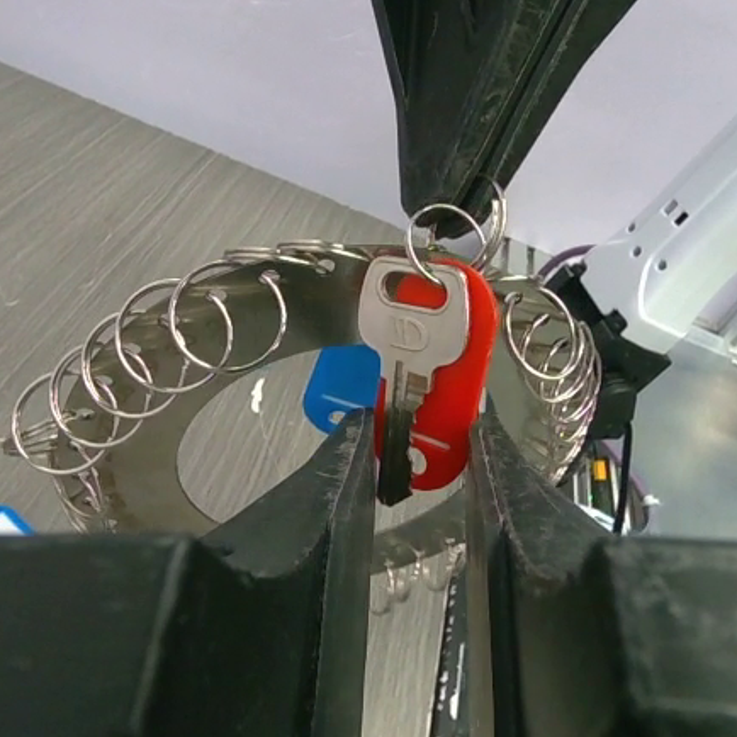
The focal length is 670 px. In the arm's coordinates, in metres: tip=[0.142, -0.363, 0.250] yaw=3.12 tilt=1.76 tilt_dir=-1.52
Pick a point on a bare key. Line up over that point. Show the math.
Bare key: pixel (415, 338)
Spot straight below the gripper: (414, 425)
Offset right in the picture ≈ -0.008 m
Offset up in the picture ≈ -0.002 m
Picture right, in the arm's axes = (cos(yaw), sin(yaw)) = (cos(3.12), sin(3.12)) = (-1.000, 0.022)
Picture up, in the arm's axes = (-sin(yaw), cos(yaw)) = (-0.022, -1.000)
Move = offset right * picture right + offset up * picture up = -0.008 * (-1.000, 0.022) + (-0.002) * (-0.022, -1.000) = (0.008, 0.002) m
Target = tip + move = (0.142, -0.363) + (0.008, 0.002) = (0.150, -0.361) m
Distance to move = sqrt(0.008^2 + 0.002^2) = 0.008 m
Lined up to begin with (within 0.02 m)? 0.008 < 0.02, so yes
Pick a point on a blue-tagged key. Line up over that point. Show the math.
Blue-tagged key: pixel (343, 384)
Spot straight below the gripper: (414, 425)
Offset right in the picture ≈ -0.015 m
Offset up in the picture ≈ 0.018 m
Picture right, in the arm's axes = (cos(yaw), sin(yaw)) = (cos(3.12), sin(3.12)) = (-1.000, 0.022)
Picture up, in the arm's axes = (-sin(yaw), cos(yaw)) = (-0.022, -1.000)
Move = offset right * picture right + offset up * picture up = -0.015 * (-1.000, 0.022) + 0.018 * (-0.022, -1.000) = (0.015, -0.018) m
Target = tip + move = (0.142, -0.363) + (0.015, -0.018) = (0.157, -0.381) m
Distance to move = sqrt(0.015^2 + (-0.018)^2) = 0.023 m
Lined up to begin with (within 0.02 m)? 0.023 >= 0.02, so no
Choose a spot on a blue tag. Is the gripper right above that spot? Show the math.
Blue tag: pixel (0, 515)
Spot straight below the gripper: (414, 425)
Offset right in the picture ≈ -0.144 m
Offset up in the picture ≈ 0.098 m, after correcting for the viewing angle (in raw pixels, the point is below the landing spot)
Picture right, in the arm's axes = (cos(yaw), sin(yaw)) = (cos(3.12), sin(3.12)) = (-1.000, 0.022)
Picture up, in the arm's axes = (-sin(yaw), cos(yaw)) = (-0.022, -1.000)
Move = offset right * picture right + offset up * picture up = -0.144 * (-1.000, 0.022) + 0.098 * (-0.022, -1.000) = (0.142, -0.101) m
Target = tip + move = (0.142, -0.363) + (0.142, -0.101) = (0.284, -0.464) m
Distance to move = sqrt(0.142^2 + (-0.101)^2) = 0.174 m
Lined up (within 0.02 m)? 0.174 >= 0.02, so no
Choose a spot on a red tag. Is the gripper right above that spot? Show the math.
Red tag: pixel (449, 410)
Spot straight below the gripper: (414, 425)
Offset right in the picture ≈ 0.001 m
Offset up in the picture ≈ -0.011 m, after correcting for the viewing angle (in raw pixels, the point is above the landing spot)
Picture right, in the arm's axes = (cos(yaw), sin(yaw)) = (cos(3.12), sin(3.12)) = (-1.000, 0.022)
Picture up, in the arm's axes = (-sin(yaw), cos(yaw)) = (-0.022, -1.000)
Move = offset right * picture right + offset up * picture up = 0.001 * (-1.000, 0.022) + (-0.011) * (-0.022, -1.000) = (-0.001, 0.011) m
Target = tip + move = (0.142, -0.363) + (-0.001, 0.011) = (0.141, -0.352) m
Distance to move = sqrt((-0.001)^2 + 0.011^2) = 0.011 m
Lined up (within 0.02 m)? 0.011 < 0.02, so yes
